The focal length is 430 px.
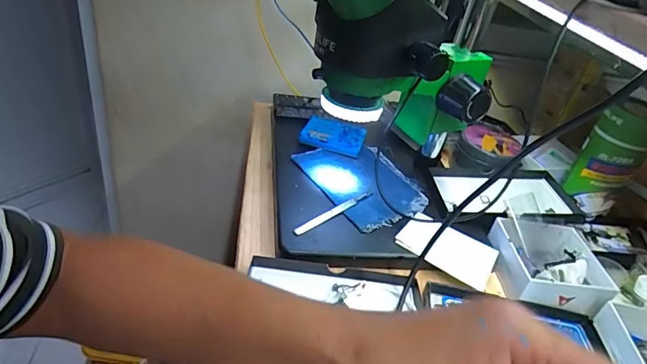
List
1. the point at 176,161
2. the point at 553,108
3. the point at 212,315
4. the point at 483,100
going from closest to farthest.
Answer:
the point at 212,315 < the point at 483,100 < the point at 553,108 < the point at 176,161

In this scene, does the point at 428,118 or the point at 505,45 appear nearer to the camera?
the point at 428,118

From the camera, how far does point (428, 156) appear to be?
625 millimetres

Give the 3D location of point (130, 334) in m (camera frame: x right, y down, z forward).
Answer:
(-0.133, 0.105, 0.299)

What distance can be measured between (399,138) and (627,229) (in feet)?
1.17

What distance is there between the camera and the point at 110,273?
0.29 m

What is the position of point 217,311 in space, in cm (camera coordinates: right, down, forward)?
(-6.2, 7.6, 25.5)

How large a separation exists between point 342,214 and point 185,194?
652mm

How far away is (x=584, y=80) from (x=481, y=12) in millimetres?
302

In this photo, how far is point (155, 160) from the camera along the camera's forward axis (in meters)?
1.00

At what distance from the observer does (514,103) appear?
82.5 centimetres

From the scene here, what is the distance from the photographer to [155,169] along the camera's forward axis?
1021mm

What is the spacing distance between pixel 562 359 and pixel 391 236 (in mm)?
322

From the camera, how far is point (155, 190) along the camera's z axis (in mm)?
1051

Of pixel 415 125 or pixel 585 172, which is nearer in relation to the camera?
pixel 415 125

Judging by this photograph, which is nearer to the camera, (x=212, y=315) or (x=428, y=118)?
(x=212, y=315)

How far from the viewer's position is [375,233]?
0.50m

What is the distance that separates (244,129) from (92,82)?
0.41 metres

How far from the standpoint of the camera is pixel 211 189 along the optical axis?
1.04 m

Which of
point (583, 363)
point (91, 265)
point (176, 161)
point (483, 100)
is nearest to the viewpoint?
point (583, 363)

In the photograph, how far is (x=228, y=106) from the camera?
897 mm

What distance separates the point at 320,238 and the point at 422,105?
0.664 ft

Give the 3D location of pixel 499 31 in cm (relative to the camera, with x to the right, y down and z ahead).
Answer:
(31.0, -26.5, 76.7)
